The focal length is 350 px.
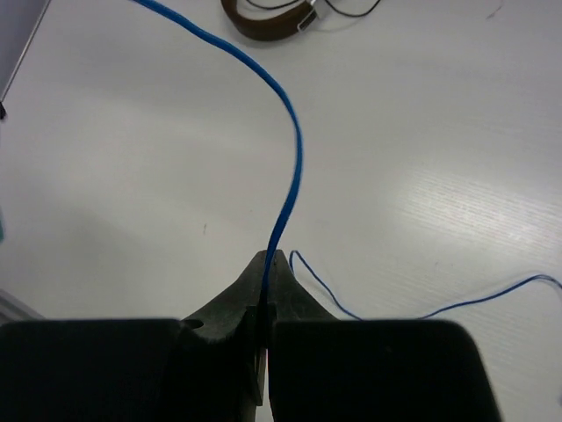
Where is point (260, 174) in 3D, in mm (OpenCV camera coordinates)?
(-26, -44, 395)

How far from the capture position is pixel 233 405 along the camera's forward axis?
6.0cm

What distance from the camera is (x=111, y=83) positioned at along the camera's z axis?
0.48 metres

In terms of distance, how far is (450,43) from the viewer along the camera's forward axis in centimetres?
36.2

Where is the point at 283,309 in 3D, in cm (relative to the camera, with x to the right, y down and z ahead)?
(0.0, 2.3, 8.4)

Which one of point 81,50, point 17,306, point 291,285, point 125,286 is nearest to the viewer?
point 291,285

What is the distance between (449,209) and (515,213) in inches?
2.23

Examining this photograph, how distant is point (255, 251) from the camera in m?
0.38

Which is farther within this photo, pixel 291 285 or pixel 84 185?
pixel 84 185

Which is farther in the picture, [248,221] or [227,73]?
[227,73]

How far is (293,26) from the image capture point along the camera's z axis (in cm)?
39.5

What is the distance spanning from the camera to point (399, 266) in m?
0.33

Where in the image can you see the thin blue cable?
(298, 167)

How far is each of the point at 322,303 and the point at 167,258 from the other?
190mm

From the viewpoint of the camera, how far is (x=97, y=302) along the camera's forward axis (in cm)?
42.5

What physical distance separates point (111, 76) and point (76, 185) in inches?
6.37

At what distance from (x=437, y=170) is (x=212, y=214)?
0.25 meters

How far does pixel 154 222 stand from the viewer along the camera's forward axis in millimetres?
423
